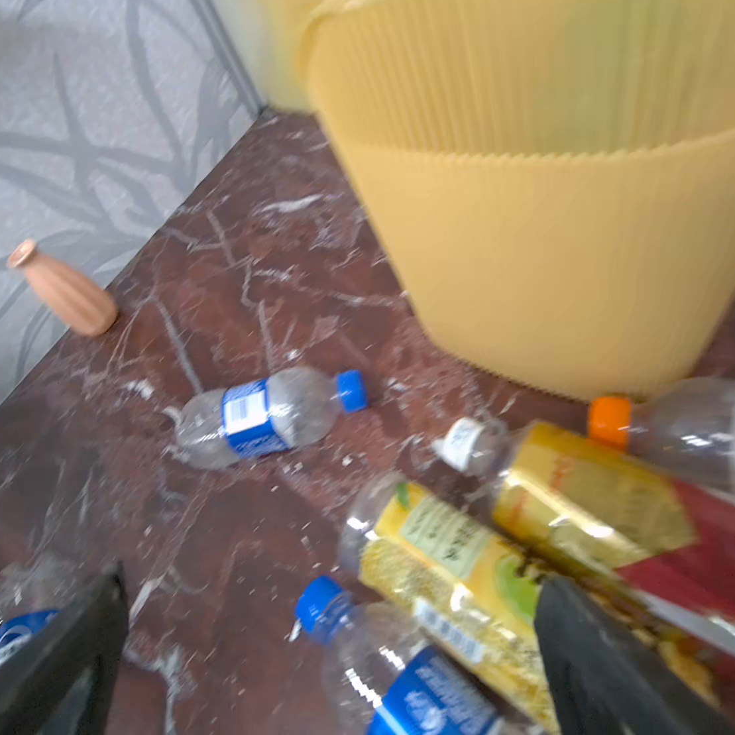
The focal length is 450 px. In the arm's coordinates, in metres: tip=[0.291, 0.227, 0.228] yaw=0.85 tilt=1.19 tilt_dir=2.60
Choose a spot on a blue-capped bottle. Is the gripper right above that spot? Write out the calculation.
Blue-capped bottle: at (400, 676)
Going straight down, the gripper lands at: (460, 672)
Error right in the picture ≈ -0.026 m
Error up in the picture ≈ -0.002 m
Picture right, in the arm's axes = (cos(yaw), sin(yaw)) = (cos(0.85), sin(0.85)) = (0.660, 0.751)
Picture up, in the arm's axes = (-sin(yaw), cos(yaw)) = (-0.751, 0.660)
Move = error right × picture right + error up × picture up = -0.026 × (0.660, 0.751) + (-0.002) × (-0.751, 0.660) = (-0.016, -0.021) m
Goal = tip + move = (0.291, 0.227) + (-0.016, -0.021) = (0.275, 0.206) m
Length of the move = √((-0.016)² + (-0.021)²) = 0.026 m
Lined up (within 0.02 m)? 0.026 ≥ 0.02, so no
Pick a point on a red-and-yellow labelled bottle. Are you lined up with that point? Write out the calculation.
Red-and-yellow labelled bottle: at (671, 545)
Going straight down, the gripper lands at: (460, 672)
Error right in the picture ≈ 0.103 m
Error up in the picture ≈ 0.037 m
Picture right, in the arm's axes = (cos(yaw), sin(yaw)) = (cos(0.85), sin(0.85)) = (0.660, 0.751)
Picture up, in the arm's axes = (-sin(yaw), cos(yaw)) = (-0.751, 0.660)
Move = error right × picture right + error up × picture up = 0.103 × (0.660, 0.751) + 0.037 × (-0.751, 0.660) = (0.040, 0.102) m
Goal = tip + move = (0.291, 0.227) + (0.040, 0.102) = (0.331, 0.329) m
Length of the move = √(0.040² + 0.102²) = 0.110 m
Lined up (within 0.02 m)? 0.110 ≥ 0.02, so no
